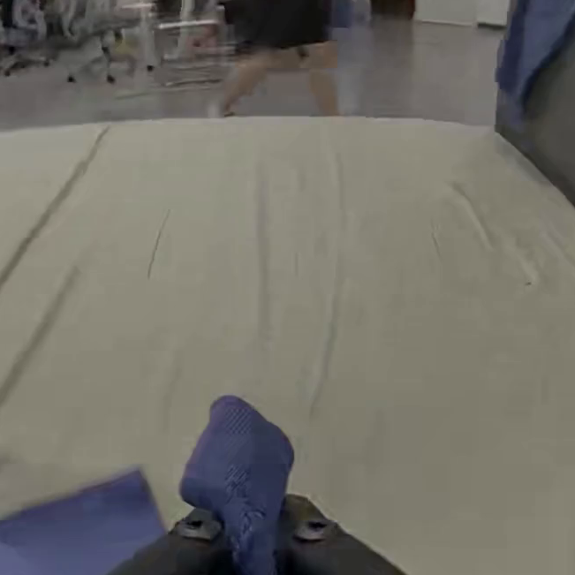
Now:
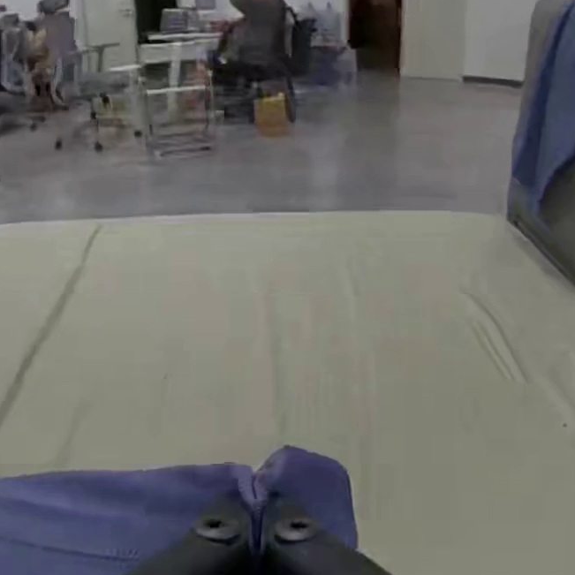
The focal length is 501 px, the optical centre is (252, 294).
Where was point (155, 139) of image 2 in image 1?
[166, 72]
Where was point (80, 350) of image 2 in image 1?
[88, 216]
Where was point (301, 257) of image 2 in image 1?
[294, 149]
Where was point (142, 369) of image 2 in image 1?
[142, 228]
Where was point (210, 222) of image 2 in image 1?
[212, 123]
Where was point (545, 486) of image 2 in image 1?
[505, 327]
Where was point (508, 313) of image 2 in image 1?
[483, 198]
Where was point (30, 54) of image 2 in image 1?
out of view
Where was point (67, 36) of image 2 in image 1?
out of view
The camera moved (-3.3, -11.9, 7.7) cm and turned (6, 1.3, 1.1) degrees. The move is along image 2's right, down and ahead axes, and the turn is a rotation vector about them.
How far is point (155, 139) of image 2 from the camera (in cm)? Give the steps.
Same point in image 1: (166, 72)
Lens distortion: too large to triangulate
Depth by eye ~ 364.0 cm
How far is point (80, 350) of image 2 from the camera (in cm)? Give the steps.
Same point in image 1: (88, 216)
Lens distortion: too large to triangulate
Depth by eye ~ 69.6 cm
